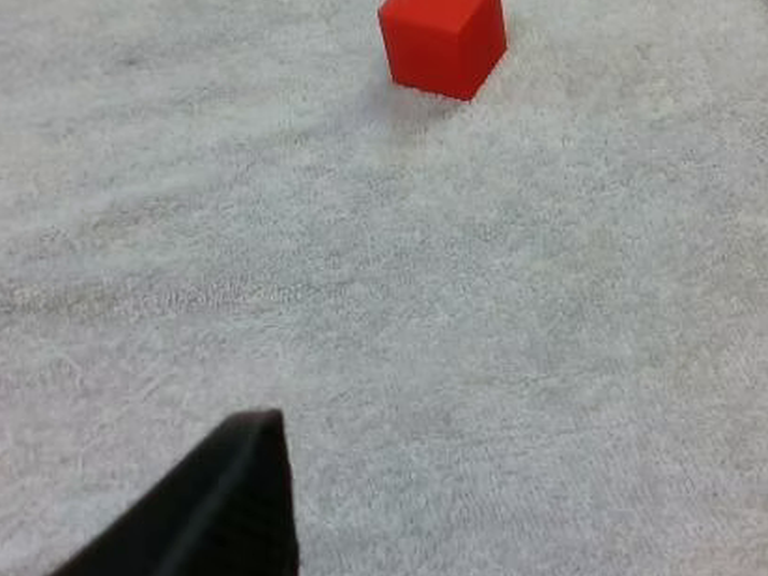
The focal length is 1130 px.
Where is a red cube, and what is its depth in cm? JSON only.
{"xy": [441, 27], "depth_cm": 47.2}
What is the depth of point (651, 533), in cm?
35.2
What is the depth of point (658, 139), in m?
0.467
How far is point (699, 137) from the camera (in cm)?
46.5
